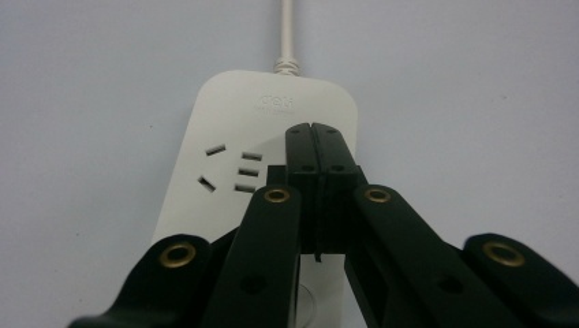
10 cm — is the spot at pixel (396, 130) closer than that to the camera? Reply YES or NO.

NO

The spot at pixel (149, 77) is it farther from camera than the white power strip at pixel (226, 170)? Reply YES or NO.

YES

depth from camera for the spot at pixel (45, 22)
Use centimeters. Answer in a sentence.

I'd estimate 18.5 cm.

